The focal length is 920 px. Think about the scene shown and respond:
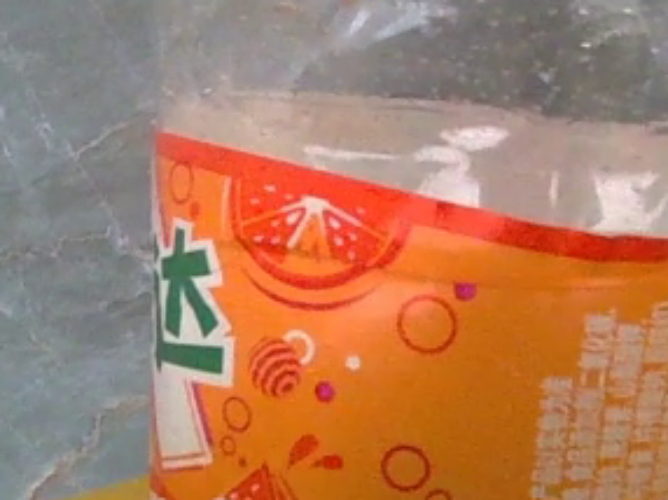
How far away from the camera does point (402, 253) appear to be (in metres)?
0.066

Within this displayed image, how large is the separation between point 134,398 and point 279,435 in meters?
0.120

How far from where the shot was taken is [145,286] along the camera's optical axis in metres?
0.172

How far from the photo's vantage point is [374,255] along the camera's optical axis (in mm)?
66

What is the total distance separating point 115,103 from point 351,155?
100mm

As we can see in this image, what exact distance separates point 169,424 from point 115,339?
10.6cm

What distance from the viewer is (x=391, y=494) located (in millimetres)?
68

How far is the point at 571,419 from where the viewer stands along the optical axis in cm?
6.7

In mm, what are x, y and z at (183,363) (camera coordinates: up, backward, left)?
(-9, -75, 11)

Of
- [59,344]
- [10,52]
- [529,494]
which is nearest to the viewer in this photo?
[529,494]

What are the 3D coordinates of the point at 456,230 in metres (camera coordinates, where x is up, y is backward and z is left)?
(0.001, -0.065, -0.009)

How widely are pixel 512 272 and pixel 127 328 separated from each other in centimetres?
12.3

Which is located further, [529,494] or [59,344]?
[59,344]

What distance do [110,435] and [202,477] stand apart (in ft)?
0.398

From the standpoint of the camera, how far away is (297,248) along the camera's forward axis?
68 millimetres

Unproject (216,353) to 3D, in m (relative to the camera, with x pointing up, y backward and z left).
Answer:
(-0.008, -0.072, 0.009)

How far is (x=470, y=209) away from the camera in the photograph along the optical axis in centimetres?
6.5

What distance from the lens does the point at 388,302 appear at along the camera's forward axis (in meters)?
0.066

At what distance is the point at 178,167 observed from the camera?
74mm

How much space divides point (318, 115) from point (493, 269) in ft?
0.058

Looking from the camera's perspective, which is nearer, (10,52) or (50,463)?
(10,52)

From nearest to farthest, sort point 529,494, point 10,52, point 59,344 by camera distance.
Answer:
1. point 529,494
2. point 10,52
3. point 59,344
